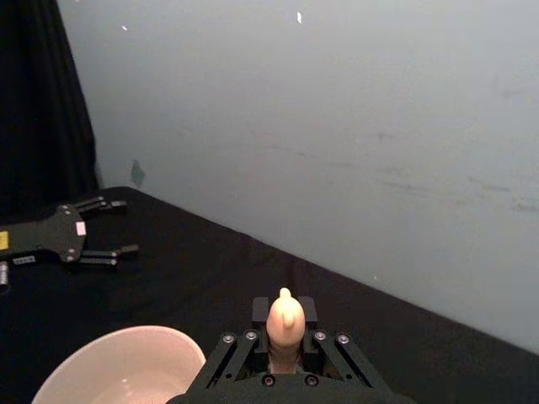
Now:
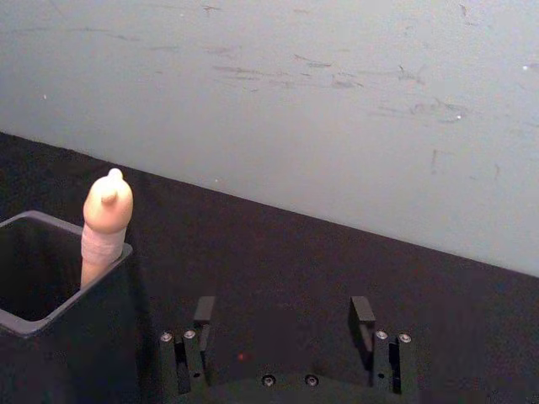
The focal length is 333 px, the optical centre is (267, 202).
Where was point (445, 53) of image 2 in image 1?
out of view
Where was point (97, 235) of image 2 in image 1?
moved
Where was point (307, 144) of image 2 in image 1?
[479, 258]
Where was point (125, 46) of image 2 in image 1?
[304, 161]
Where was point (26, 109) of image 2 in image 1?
[217, 201]
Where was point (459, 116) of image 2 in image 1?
out of view
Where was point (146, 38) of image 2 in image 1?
[323, 156]
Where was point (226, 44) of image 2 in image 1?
[397, 165]
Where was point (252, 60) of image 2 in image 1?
[422, 179]
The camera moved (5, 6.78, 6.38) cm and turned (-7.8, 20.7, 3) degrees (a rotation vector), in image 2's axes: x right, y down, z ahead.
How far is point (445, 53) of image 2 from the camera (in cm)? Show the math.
Same point in image 1: out of view, so can't triangulate
Depth by eye ≈ 30.7 cm
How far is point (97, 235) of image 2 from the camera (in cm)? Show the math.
Same point in image 1: it moved, so can't triangulate
Depth by eye ≈ 12.5 cm
